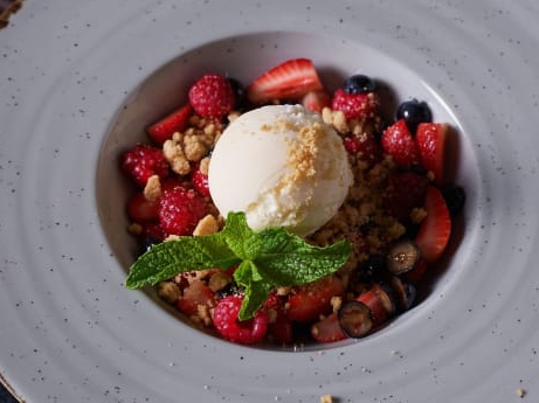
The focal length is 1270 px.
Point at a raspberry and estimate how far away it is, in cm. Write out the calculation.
Position in the image: (236, 326)
Opposite edges: (214, 308), (263, 335)
Apparent size = sqrt((263 - 214)^2 + (335 - 308)^2) = 56 px
Actual size: about 2.0 cm
Distance = focal length * actual size / apparent size = 1270 * 2.0 / 56 = 45.4 cm
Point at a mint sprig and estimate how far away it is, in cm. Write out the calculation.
Position in the image: (243, 252)
Opposite edges: (129, 269), (349, 257)
Apparent size = sqrt((349 - 129)^2 + (269 - 257)^2) = 220 px
Actual size: about 7.6 cm
Distance = focal length * actual size / apparent size = 1270 * 7.6 / 220 = 43.9 cm
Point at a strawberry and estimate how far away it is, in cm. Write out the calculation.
Position in the image: (285, 82)
Opposite edges: (246, 94), (317, 73)
Apparent size = sqrt((317 - 246)^2 + (94 - 73)^2) = 74 px
Actual size: about 2.9 cm
Distance = focal length * actual size / apparent size = 1270 * 2.9 / 74 = 49.8 cm
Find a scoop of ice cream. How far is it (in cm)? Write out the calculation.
Position in the image: (280, 169)
Opposite edges: (212, 158), (352, 180)
Apparent size = sqrt((352 - 212)^2 + (180 - 158)^2) = 142 px
Actual size: about 5.1 cm
Distance = focal length * actual size / apparent size = 1270 * 5.1 / 142 = 45.6 cm
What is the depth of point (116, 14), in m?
0.492
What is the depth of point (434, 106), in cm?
48.3
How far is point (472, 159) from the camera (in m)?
0.467
